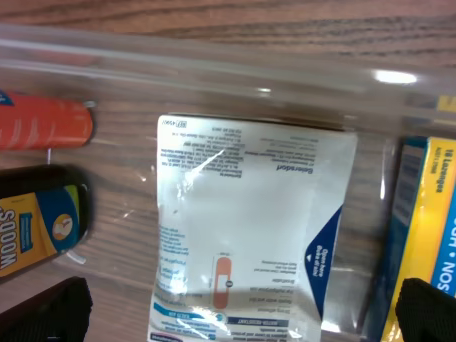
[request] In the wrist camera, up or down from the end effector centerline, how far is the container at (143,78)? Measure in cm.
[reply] 4.7 cm up
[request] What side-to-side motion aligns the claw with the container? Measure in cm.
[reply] 5.4 cm left
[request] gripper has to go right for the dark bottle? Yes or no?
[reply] no
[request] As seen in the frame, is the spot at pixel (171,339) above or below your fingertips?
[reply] below
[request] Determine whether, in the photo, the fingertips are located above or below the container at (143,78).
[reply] below
